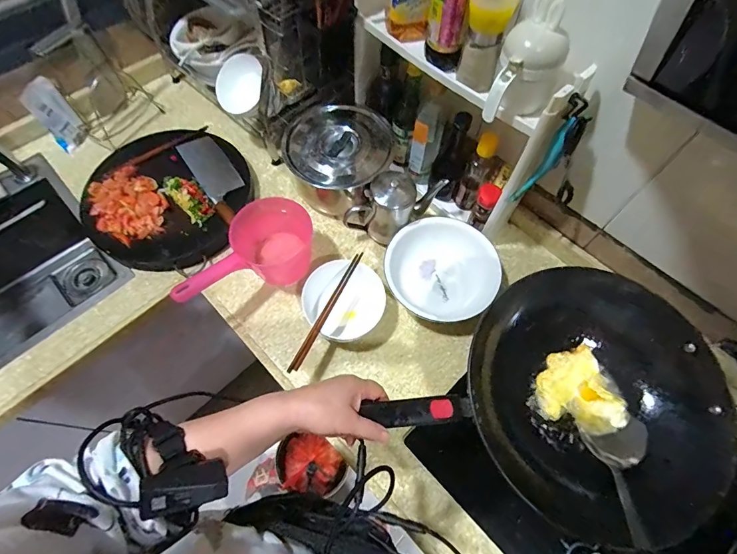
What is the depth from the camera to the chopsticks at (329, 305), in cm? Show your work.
Edges: (361, 252), (291, 372)
True size across the line of sight: about 24.7 cm
Apparent size = sqrt((361 - 291)^2 + (372 - 252)^2) = 139 px
Focal length: about 380 px
Depth = focal length * true size / apparent size = 380 * 24.7 / 139 = 67.5 cm
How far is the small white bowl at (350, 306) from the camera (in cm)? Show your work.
Edges: (300, 301), (386, 301)
True size across the line of sight: about 16.2 cm
Apparent size = 386 - 300 = 86 px
Depth = focal length * true size / apparent size = 380 * 16.2 / 86 = 71.6 cm
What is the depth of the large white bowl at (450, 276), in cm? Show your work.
Edges: (383, 269), (502, 270)
True size across the line of sight: about 23.1 cm
Apparent size = sqrt((502 - 383)^2 + (270 - 269)^2) = 119 px
Depth = focal length * true size / apparent size = 380 * 23.1 / 119 = 73.8 cm
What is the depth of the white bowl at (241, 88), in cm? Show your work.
Edges: (238, 53), (238, 115)
True size across the line of sight: about 13.1 cm
Apparent size = 115 - 53 = 62 px
Depth = focal length * true size / apparent size = 380 * 13.1 / 62 = 80.3 cm
